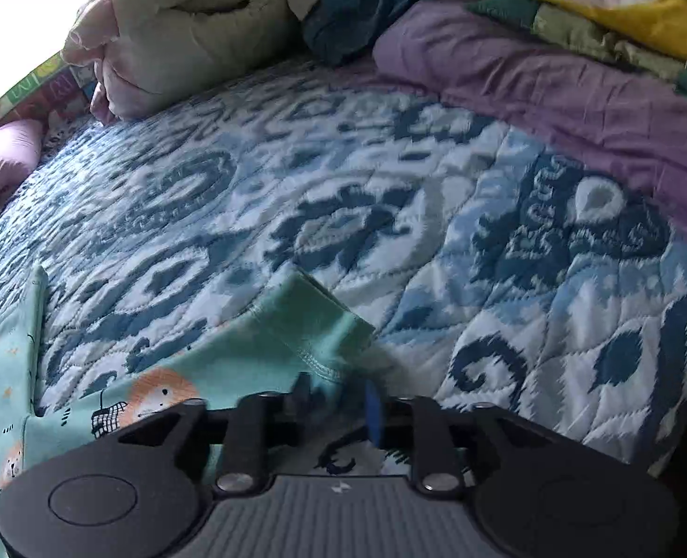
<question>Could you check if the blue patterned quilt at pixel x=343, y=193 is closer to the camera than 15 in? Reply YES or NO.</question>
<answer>YES</answer>
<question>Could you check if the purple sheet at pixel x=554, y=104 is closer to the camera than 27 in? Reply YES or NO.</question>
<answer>YES</answer>
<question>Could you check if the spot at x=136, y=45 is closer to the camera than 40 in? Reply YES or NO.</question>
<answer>YES</answer>
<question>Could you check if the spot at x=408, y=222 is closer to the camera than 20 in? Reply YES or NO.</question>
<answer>YES</answer>
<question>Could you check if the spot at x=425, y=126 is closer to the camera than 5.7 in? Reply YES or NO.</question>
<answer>NO</answer>
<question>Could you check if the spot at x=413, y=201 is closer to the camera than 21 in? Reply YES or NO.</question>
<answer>YES</answer>
